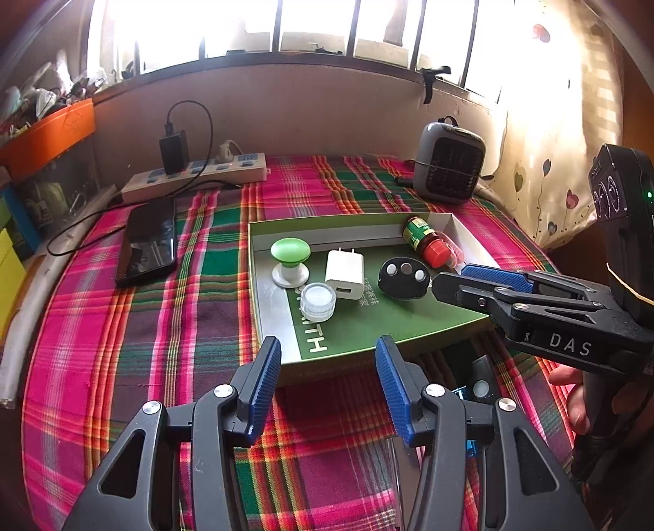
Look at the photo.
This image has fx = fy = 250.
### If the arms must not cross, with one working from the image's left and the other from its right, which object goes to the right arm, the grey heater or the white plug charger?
the grey heater

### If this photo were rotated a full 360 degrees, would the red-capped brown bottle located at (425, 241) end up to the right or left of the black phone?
right

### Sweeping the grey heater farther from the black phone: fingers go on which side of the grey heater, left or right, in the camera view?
left

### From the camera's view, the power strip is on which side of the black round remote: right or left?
left

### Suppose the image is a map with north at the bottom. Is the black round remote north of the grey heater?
yes

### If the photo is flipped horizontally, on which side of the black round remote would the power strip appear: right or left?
right

